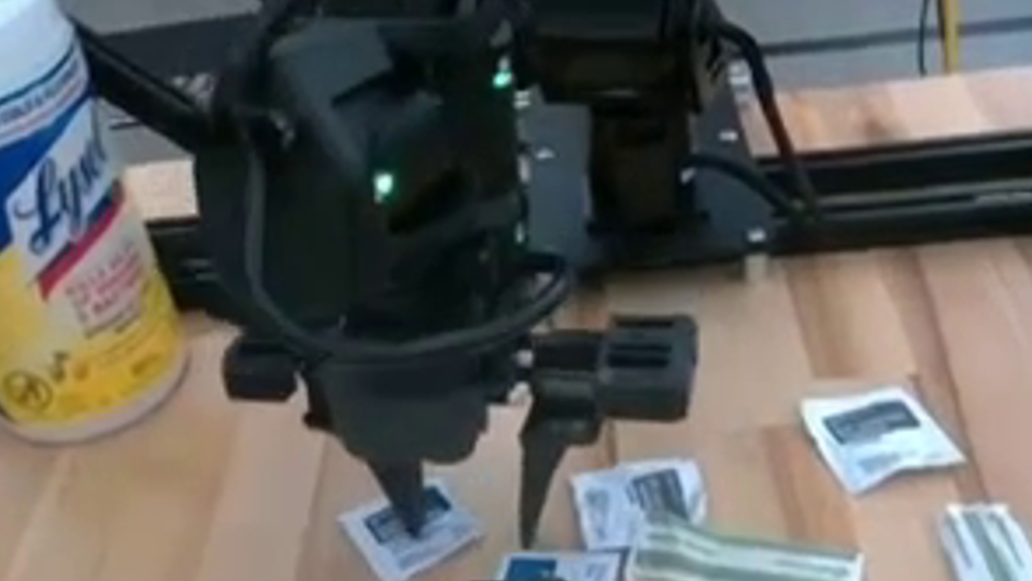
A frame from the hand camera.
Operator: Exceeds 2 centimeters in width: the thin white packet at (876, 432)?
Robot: Yes.
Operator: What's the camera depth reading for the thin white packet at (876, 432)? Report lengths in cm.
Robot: About 48.9 centimeters.
